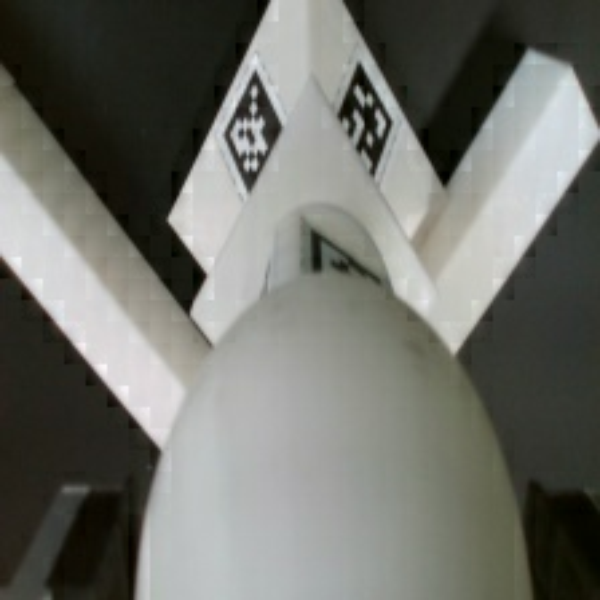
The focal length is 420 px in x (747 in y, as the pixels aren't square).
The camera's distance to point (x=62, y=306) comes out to 16.2 cm.
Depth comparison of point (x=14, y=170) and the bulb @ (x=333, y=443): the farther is point (x=14, y=170).
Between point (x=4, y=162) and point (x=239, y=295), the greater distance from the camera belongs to point (x=4, y=162).
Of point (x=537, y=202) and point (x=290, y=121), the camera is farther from point (x=537, y=202).
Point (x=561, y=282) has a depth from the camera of 20.2 cm.
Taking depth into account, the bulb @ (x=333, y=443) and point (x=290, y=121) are 7.6 cm apart.
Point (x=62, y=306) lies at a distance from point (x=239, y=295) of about 8.0 cm.
